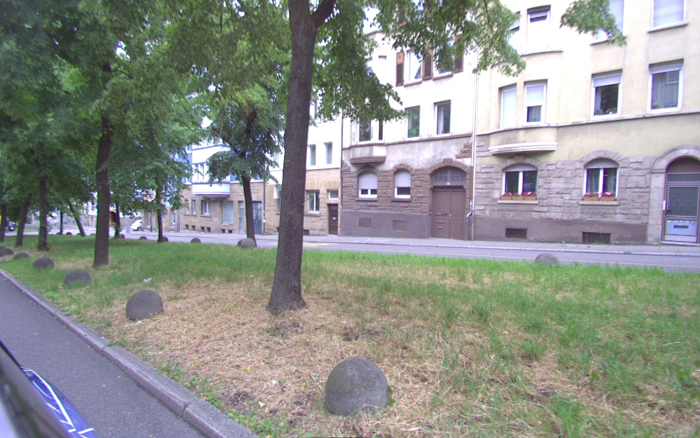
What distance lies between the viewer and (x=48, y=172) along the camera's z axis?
15.4 m

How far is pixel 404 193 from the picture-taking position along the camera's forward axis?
21.5 meters

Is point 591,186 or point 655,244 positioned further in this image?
point 591,186

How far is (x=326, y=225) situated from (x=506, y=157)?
1241cm

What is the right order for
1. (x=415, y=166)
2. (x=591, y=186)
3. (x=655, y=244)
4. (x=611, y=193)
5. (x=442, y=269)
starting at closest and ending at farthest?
(x=442, y=269), (x=655, y=244), (x=611, y=193), (x=591, y=186), (x=415, y=166)

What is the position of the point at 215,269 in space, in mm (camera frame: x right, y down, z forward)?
(-2860, 1119, 8073)

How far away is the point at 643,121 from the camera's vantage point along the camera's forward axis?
13771 mm

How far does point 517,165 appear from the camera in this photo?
17.0 metres

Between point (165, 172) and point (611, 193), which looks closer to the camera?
point (611, 193)

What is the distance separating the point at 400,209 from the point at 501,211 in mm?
5705

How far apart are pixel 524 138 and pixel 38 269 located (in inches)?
718

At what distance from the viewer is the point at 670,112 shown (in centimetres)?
1325

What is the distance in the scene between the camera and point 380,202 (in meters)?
22.0

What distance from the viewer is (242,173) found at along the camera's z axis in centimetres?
1273

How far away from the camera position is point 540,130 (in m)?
15.8

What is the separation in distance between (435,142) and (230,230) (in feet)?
69.8

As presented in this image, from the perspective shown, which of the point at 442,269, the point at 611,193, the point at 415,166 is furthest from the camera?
the point at 415,166

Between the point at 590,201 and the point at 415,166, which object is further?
the point at 415,166

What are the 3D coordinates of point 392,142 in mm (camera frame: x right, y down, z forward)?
(2806, -4263, 21264)

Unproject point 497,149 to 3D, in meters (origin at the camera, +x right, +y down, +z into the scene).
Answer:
(7.20, -3.11, 17.07)

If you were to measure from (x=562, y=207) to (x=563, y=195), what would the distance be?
19.7 inches

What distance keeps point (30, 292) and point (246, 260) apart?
14.8 feet

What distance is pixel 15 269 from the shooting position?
37.3 ft
